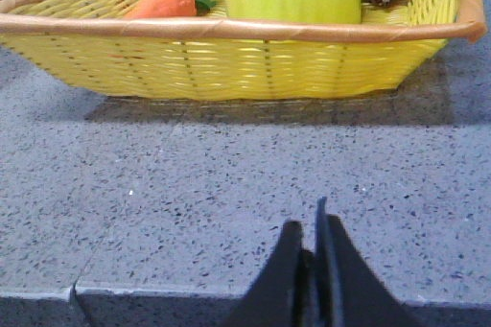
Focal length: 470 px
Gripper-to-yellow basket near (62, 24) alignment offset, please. 132 mm to the left / 33 mm up
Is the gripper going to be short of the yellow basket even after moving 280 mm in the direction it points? nope
